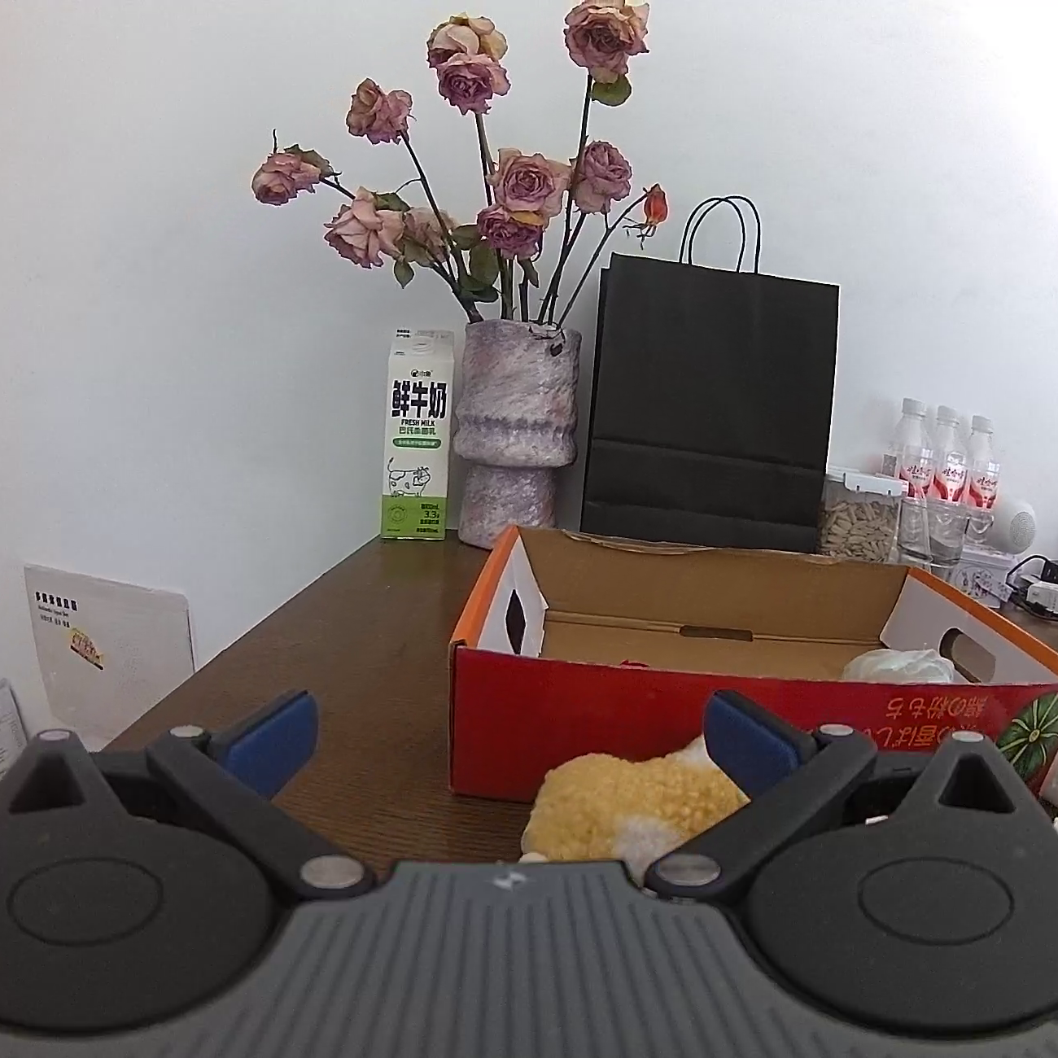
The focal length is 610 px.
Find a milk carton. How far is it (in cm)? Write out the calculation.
Location: (417, 436)
Edges: (385, 433), (448, 436)
Apparent size = sqrt((448 - 385)**2 + (436 - 433)**2) = 63 px
True size ~ 6.9 cm
Distance = focal length * true size / apparent size = 610 * 6.9 / 63 = 66.8 cm
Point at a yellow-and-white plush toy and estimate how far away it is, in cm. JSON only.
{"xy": [631, 802], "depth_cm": 16.9}
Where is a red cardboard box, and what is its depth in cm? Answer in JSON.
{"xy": [680, 717], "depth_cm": 22.4}
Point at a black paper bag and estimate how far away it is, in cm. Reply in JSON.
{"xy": [709, 408], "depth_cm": 59.4}
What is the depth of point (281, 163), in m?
0.481
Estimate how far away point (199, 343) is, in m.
0.749
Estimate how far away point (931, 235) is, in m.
0.596
